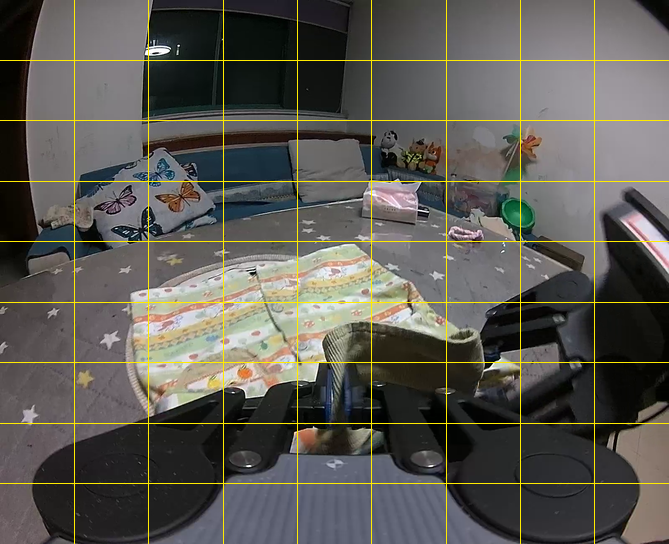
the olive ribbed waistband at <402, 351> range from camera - 0.5 feet
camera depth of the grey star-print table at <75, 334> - 0.9 feet
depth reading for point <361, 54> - 8.0 feet
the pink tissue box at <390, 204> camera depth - 2.1 feet
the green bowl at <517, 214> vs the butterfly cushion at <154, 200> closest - the butterfly cushion
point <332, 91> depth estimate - 9.1 feet
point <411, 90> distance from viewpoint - 7.3 feet
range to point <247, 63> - 7.0 feet
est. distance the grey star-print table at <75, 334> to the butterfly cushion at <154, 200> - 4.2 feet
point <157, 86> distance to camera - 5.8 feet
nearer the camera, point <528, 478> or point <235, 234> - point <528, 478>
